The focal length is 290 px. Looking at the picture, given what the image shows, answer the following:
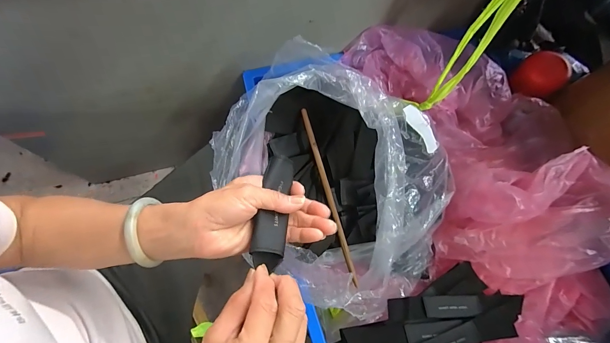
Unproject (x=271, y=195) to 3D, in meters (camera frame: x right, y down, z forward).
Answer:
(-0.032, 0.023, 0.281)

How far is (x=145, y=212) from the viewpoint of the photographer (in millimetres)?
277

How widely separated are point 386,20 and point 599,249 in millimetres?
603

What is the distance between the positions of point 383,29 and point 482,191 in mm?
419

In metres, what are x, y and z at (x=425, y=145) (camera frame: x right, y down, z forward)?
(0.226, -0.049, 0.544)

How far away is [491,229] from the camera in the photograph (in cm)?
58.1

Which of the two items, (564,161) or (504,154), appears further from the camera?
(504,154)

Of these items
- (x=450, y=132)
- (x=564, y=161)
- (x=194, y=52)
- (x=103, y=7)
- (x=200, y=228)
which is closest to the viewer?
(x=200, y=228)

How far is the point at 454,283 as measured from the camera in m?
0.59

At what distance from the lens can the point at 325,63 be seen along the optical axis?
52.8 centimetres

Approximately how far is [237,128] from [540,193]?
54.8 centimetres

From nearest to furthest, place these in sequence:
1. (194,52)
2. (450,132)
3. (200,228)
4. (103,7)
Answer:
(200,228), (103,7), (194,52), (450,132)

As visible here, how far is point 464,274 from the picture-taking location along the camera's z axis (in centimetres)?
59.3

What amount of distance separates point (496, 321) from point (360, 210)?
31.2 cm

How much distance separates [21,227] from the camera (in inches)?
10.99

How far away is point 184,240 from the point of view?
0.869ft

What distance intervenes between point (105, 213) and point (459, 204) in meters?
0.63

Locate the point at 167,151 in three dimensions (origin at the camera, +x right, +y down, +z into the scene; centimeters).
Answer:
(-43.4, -6.3, 91.4)

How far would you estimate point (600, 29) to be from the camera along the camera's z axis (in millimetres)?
972

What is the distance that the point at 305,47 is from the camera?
0.51 m

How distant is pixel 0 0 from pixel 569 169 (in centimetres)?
93.1

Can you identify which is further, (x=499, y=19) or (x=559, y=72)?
(x=559, y=72)

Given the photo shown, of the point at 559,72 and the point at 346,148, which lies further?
the point at 559,72
